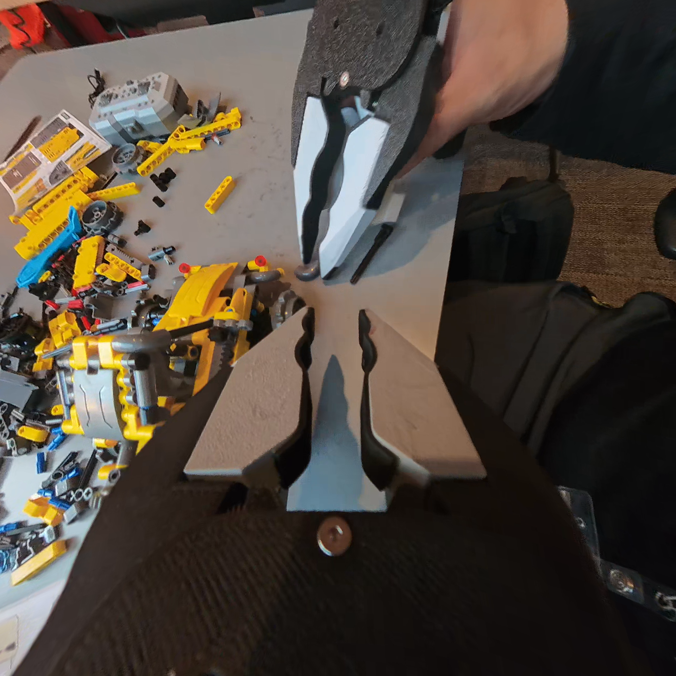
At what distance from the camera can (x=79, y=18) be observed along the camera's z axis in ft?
5.20

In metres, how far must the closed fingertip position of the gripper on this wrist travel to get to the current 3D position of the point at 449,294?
0.22

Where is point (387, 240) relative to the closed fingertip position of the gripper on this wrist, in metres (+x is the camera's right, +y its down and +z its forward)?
(0.039, -0.062, 0.071)

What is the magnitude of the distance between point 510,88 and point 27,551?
0.43 m

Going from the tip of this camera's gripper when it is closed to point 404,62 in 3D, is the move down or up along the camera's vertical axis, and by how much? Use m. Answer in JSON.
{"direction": "up", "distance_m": 0.108}

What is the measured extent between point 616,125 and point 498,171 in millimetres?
1001

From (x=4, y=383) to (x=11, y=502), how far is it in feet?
0.32

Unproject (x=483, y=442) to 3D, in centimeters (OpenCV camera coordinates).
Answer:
(3.6, 2.6, 7.0)

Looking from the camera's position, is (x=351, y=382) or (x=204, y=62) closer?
(x=351, y=382)

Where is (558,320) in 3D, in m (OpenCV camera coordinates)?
(0.217, -0.018, 0.280)

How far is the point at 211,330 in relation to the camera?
155mm

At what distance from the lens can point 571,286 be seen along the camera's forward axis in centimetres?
32.0

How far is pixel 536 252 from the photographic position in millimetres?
497

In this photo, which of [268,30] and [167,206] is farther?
[268,30]

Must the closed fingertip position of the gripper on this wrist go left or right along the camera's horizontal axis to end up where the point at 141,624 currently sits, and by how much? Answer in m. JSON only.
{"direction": "left", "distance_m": 0.028}

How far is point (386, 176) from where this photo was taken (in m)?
0.15

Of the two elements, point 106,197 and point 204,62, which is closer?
point 106,197

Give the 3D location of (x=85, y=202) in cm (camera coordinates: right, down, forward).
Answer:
(-26.7, -14.3, 30.0)

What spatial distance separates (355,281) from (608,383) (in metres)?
0.21

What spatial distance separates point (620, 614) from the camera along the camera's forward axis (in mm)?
145

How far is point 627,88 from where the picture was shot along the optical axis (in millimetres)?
165

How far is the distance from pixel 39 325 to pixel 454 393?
14.06 inches

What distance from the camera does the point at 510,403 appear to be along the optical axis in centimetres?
25.8

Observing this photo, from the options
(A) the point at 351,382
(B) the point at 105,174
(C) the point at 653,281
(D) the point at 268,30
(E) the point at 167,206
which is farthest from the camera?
(C) the point at 653,281

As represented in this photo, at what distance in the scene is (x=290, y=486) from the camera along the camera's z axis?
180 mm

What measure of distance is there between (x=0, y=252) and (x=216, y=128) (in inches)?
11.35

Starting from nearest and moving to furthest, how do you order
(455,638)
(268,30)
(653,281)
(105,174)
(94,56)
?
1. (455,638)
2. (105,174)
3. (268,30)
4. (94,56)
5. (653,281)
